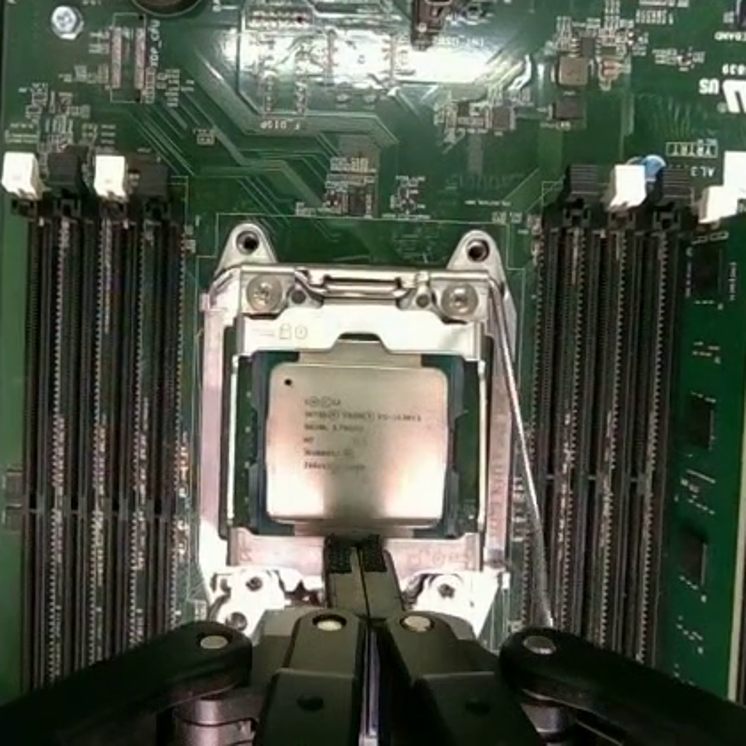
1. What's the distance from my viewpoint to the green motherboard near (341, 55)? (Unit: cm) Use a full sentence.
The distance between the lens and the green motherboard near (341, 55) is 17.2 cm.
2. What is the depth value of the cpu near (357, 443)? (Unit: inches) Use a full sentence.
From where the picture was taken, the cpu near (357, 443) is about 6.6 in away.
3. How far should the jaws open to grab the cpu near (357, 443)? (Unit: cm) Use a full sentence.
A grasp on the cpu near (357, 443) requires a jaw opening of about 4.4 cm.
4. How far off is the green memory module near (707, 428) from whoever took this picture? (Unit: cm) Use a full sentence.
The green memory module near (707, 428) is at a depth of 15.5 cm.
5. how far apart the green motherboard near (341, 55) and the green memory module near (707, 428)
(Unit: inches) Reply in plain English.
Straight-line distance, the green motherboard near (341, 55) to the green memory module near (707, 428): 4.8 in.
